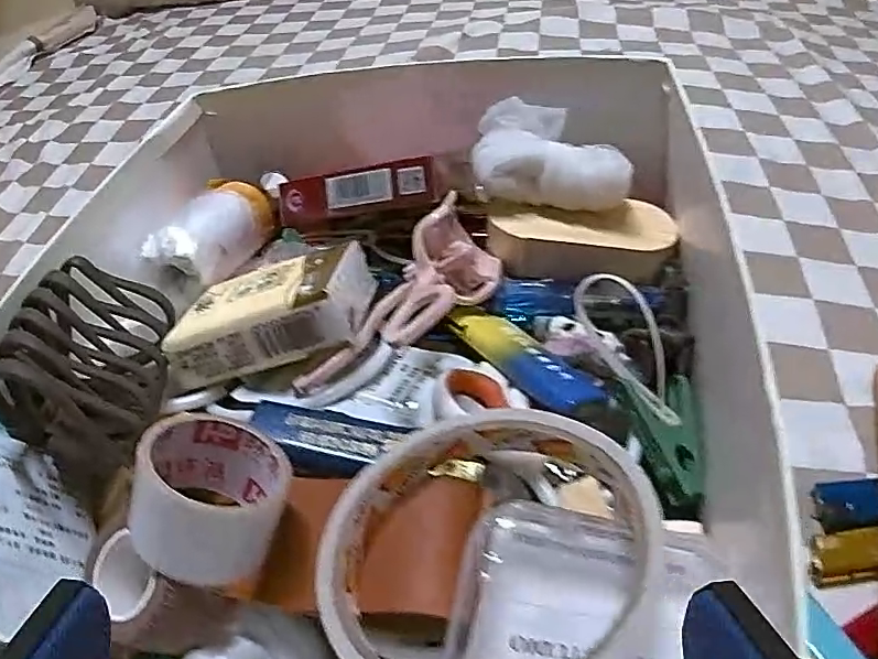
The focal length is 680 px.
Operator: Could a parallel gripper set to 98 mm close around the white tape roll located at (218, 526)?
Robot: yes
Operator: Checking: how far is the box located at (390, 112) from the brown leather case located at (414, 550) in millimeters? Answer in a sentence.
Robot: The box located at (390, 112) and the brown leather case located at (414, 550) are 248 mm apart.
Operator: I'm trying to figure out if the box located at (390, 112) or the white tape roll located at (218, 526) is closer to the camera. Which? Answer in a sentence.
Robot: Of the box located at (390, 112) and the white tape roll located at (218, 526), nearest the camera position is the white tape roll.
